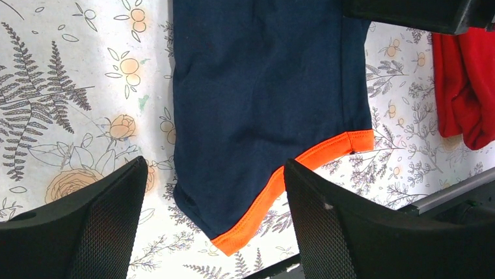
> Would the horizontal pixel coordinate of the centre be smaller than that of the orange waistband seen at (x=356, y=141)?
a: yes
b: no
a: yes
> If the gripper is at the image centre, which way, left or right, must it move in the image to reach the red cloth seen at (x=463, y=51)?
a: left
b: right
b: right
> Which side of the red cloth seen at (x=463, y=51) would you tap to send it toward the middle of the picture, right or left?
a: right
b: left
a: right
